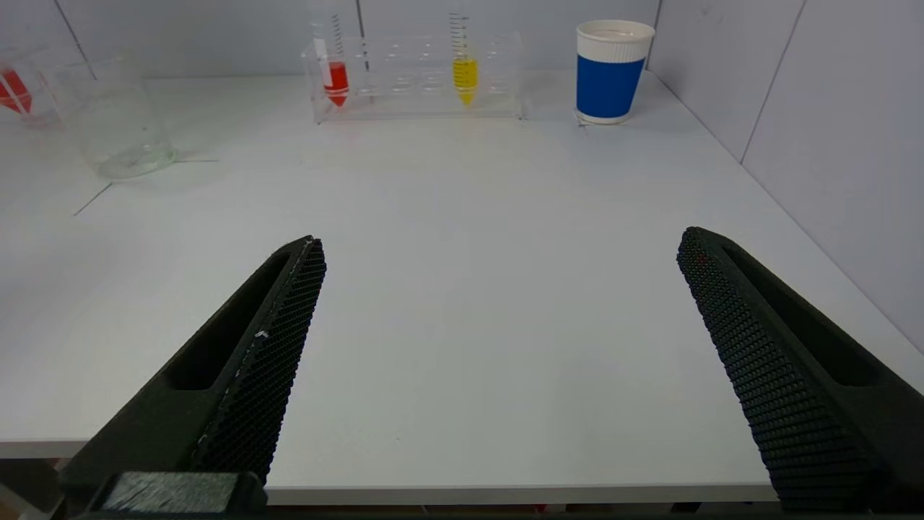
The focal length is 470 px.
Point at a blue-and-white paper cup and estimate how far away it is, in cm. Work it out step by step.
Location: (614, 40)
Edge pixels: (577, 72), (641, 72)
Size in the image = 641 - 577 = 64 px
True size ≈ 6.3 cm
Depth = focal length × true size / size in the image = 470 × 6.3 / 64 = 46.3 cm
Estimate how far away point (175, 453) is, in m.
0.064
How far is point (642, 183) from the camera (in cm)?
41.6
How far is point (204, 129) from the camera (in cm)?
53.0
